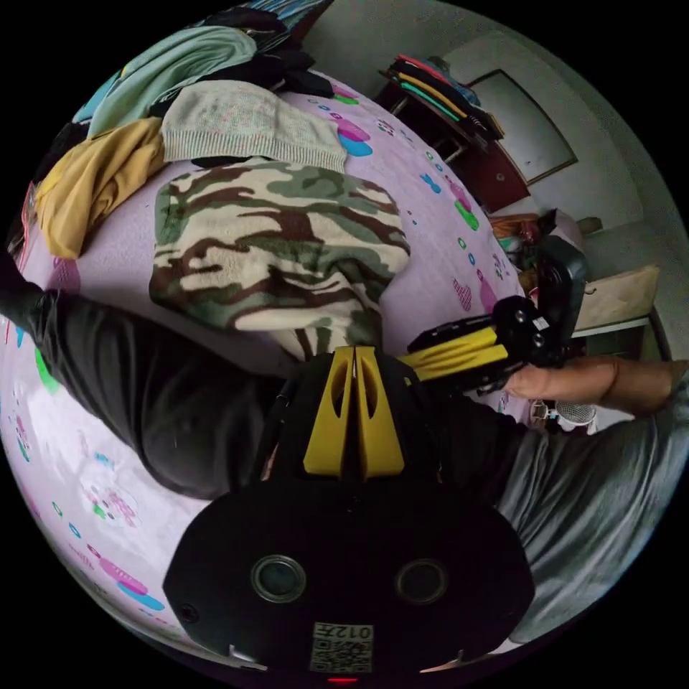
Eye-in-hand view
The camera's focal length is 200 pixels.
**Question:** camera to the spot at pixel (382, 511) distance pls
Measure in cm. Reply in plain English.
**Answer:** Maybe 4.6 centimeters.

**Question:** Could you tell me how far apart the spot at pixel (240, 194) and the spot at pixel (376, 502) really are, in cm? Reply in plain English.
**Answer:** Close to 35.3 centimeters.

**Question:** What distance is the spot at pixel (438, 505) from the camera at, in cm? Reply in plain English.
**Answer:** I'd estimate 4.6 centimeters.

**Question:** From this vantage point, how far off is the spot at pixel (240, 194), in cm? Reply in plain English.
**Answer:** Somewhere near 21.3 centimeters.

